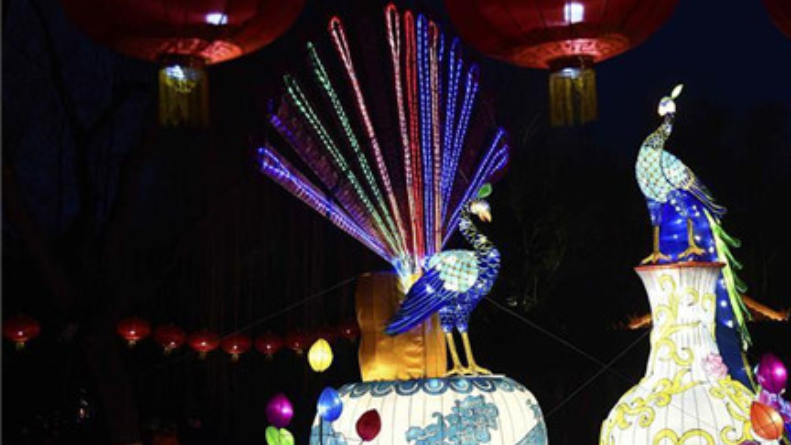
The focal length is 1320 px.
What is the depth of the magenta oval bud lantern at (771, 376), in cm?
687.9
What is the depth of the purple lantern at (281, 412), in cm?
713.3
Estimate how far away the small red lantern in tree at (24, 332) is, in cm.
1045.3
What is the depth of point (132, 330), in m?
11.094
